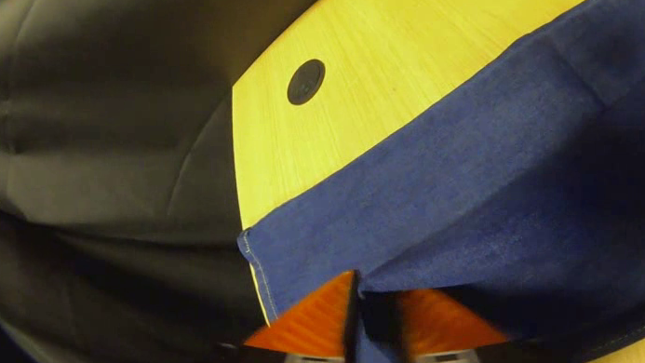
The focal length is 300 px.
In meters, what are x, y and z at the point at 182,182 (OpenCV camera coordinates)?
(-0.347, 0.012, 0.682)

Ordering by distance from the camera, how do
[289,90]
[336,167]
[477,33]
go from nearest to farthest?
[477,33], [336,167], [289,90]

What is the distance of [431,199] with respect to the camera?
7.30 inches

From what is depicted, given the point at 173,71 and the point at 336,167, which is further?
the point at 173,71

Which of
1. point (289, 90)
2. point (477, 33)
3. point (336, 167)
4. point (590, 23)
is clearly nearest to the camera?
point (590, 23)

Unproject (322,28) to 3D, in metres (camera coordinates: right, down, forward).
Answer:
(-0.008, -0.254, 0.386)

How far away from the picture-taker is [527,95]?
0.146 m

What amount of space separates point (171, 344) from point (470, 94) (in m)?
0.656

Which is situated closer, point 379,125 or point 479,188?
point 479,188

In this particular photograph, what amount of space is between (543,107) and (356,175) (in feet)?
0.502

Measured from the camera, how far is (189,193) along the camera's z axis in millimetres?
700

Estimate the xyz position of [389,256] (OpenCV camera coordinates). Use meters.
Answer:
(0.045, 0.060, 0.198)

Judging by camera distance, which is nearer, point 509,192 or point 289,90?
point 509,192

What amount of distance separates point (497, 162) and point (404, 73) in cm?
13.6

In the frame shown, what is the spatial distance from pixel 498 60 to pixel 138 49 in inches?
20.61

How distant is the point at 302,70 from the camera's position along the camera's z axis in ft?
1.254

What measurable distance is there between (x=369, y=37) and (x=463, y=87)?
0.554 feet

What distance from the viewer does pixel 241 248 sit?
33.6 centimetres

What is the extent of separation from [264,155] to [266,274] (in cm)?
16.9

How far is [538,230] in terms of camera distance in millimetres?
132

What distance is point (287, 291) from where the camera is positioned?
26.7 cm

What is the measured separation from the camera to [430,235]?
0.589 feet

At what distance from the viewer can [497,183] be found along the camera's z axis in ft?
0.503
